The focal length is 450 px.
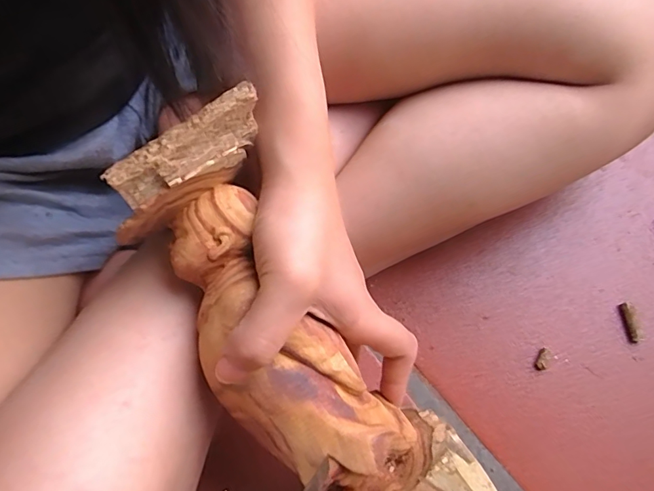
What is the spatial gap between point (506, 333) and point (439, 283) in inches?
2.43

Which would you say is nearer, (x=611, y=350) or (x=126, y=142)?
(x=126, y=142)

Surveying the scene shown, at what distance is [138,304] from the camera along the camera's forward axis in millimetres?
232

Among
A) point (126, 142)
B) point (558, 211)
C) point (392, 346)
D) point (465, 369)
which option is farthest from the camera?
point (558, 211)

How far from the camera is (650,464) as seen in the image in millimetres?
316

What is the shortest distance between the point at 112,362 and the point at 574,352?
12.30 inches

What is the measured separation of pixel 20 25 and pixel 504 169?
0.273m

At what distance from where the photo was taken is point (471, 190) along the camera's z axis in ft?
0.921

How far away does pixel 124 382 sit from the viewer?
0.207m

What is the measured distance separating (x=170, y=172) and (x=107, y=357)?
0.092 meters

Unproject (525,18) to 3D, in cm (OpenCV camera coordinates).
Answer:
(11.5, -13.1, 26.0)

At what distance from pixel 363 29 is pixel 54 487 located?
27.1 cm

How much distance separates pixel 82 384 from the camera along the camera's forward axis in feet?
0.661

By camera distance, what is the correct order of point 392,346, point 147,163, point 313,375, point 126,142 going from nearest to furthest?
point 147,163, point 313,375, point 392,346, point 126,142

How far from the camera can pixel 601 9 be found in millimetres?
259

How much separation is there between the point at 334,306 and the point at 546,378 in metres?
0.207

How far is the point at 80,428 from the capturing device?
189 mm

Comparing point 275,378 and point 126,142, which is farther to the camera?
point 126,142

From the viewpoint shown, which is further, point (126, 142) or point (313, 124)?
point (126, 142)

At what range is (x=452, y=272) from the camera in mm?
361

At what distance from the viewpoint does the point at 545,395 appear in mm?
329

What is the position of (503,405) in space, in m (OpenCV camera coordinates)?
(0.128, 0.116, 0.327)

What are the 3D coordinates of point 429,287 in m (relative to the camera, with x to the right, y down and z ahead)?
(0.082, 0.033, 0.360)
